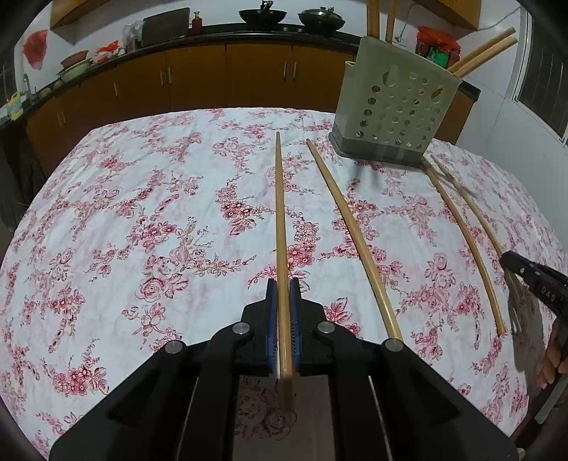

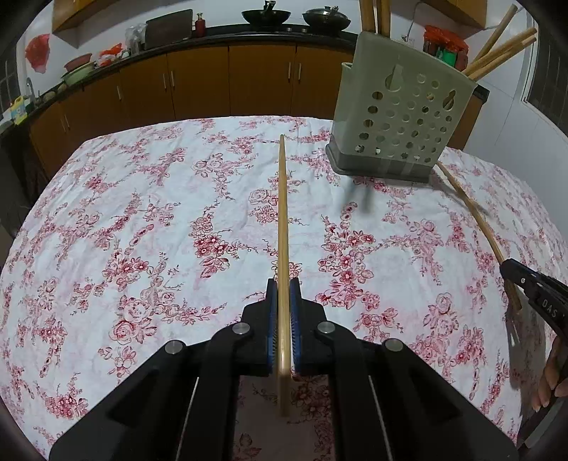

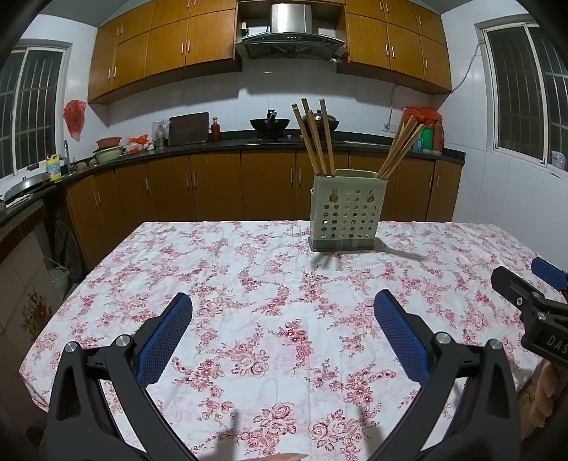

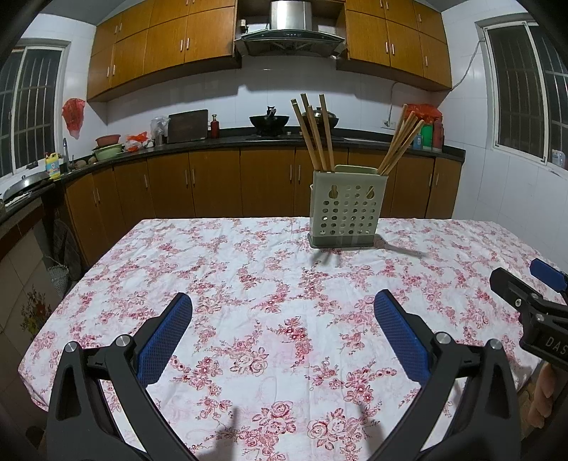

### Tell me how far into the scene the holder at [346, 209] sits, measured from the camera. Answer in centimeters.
37.7

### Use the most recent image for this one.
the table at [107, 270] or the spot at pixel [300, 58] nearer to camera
table at [107, 270]

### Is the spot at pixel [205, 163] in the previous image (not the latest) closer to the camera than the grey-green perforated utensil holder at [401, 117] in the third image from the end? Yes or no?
No

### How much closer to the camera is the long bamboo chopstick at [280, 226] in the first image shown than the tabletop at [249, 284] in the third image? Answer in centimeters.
16.0

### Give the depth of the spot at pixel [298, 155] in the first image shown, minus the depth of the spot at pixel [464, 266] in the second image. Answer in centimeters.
7.9

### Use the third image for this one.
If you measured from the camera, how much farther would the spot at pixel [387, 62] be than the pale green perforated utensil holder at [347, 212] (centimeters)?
90.5

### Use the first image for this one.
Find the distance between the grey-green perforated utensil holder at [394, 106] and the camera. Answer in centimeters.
18.6

